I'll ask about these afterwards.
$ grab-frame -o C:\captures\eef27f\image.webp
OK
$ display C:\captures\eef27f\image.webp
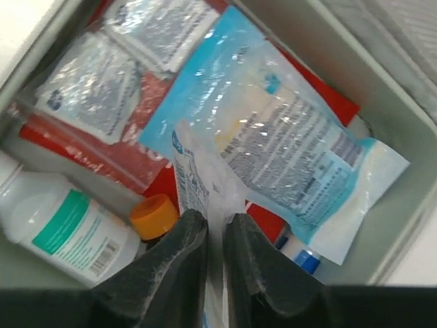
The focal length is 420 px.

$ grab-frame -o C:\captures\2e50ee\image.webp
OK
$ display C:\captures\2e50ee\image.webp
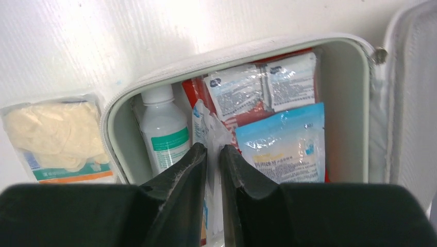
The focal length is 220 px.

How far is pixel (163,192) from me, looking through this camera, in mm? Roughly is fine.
approx. 70 millimeters
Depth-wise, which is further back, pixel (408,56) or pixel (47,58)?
pixel (47,58)
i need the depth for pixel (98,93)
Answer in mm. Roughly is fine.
approx. 229 millimeters
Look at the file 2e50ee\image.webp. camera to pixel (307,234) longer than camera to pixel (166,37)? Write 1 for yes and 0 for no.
0
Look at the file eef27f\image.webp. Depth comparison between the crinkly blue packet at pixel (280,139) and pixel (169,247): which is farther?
the crinkly blue packet at pixel (280,139)
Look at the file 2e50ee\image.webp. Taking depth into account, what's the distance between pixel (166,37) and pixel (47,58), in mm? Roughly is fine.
approx. 116 millimeters
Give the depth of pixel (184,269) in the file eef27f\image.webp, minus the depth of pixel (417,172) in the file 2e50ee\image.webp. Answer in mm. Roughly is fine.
-138 millimeters
